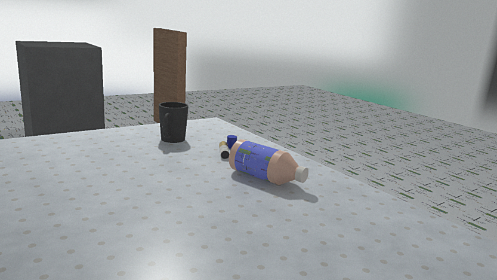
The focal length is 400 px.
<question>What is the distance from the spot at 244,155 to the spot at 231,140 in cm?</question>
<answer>18.5</answer>
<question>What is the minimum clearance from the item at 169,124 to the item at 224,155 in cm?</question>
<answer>10.1</answer>
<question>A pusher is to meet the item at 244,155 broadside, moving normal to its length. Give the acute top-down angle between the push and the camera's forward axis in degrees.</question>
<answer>37</answer>
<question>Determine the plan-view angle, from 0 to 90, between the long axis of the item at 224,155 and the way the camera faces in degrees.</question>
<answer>8</answer>
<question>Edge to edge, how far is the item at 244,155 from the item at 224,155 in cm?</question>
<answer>5.2</answer>
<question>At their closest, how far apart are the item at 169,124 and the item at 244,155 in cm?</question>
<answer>20.6</answer>
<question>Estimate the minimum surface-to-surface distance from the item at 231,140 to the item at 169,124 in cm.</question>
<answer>10.9</answer>
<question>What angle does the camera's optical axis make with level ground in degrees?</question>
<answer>17</answer>
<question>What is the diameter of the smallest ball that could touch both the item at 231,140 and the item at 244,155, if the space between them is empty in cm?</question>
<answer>11.4</answer>
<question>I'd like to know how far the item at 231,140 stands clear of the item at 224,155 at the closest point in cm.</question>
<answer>0.8</answer>
